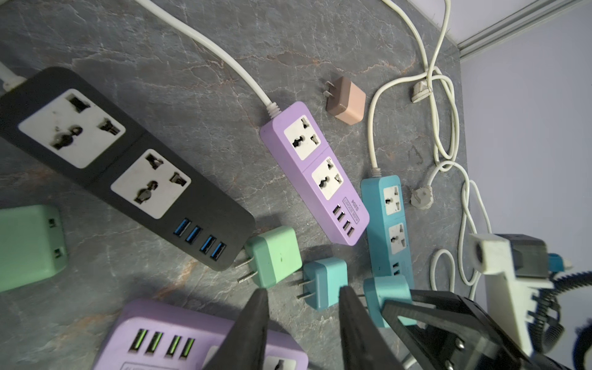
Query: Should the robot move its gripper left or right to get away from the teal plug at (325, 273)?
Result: left
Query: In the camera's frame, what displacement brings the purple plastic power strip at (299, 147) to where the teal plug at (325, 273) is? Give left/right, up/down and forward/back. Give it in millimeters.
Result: right: 28 millimetres, then down: 122 millimetres, then forward: 9 millimetres
